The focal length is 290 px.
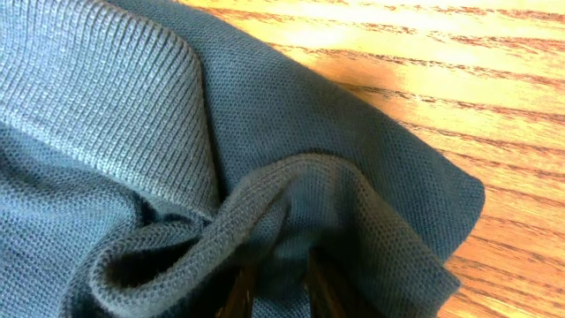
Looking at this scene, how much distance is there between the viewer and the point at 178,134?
3.31 inches

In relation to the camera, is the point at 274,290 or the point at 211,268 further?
the point at 274,290

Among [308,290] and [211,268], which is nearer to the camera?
[211,268]

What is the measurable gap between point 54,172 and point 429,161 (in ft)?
0.394

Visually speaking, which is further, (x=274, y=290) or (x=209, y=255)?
(x=274, y=290)

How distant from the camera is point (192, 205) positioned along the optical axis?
8.3 centimetres

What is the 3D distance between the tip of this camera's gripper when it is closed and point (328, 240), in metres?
0.019

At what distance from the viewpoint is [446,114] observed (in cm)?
8.8

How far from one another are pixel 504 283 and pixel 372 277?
0.049 meters

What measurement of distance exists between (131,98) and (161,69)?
0.012m

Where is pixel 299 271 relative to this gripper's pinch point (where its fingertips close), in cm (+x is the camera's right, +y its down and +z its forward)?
(0.7, 0.2, -0.2)

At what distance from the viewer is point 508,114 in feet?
0.276

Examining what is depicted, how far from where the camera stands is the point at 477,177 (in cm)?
8.8

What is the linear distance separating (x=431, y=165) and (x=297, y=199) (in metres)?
0.041

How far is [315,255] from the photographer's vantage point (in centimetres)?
8.5

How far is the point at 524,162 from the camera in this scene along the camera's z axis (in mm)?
85

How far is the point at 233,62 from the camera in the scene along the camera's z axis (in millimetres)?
89

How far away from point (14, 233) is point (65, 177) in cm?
2.5

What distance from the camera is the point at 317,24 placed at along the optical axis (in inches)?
3.64

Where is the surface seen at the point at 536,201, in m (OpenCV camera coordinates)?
(0.077, 0.013, 0.086)

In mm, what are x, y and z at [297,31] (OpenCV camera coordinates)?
(6, -42, 94)

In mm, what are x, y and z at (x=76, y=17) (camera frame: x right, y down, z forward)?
(-56, -39, 79)

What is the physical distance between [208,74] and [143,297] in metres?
0.064

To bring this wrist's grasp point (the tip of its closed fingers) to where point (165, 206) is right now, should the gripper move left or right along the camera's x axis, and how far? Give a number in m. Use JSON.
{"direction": "left", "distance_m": 0.034}
